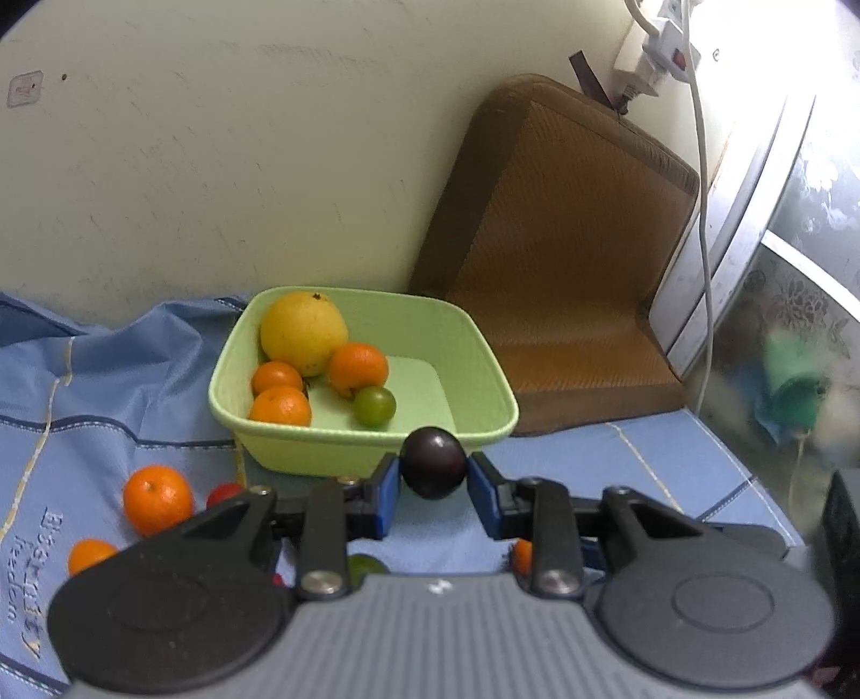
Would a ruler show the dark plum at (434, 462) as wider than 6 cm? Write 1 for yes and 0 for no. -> 0
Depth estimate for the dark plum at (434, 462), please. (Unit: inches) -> That's 5.5 in.
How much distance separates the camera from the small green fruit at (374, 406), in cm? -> 24.8 cm, roughly.
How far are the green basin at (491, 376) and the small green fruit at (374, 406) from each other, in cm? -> I'd say 7.9 cm.
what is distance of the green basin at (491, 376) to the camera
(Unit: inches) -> The camera is 10.3 in from the green basin at (491, 376).
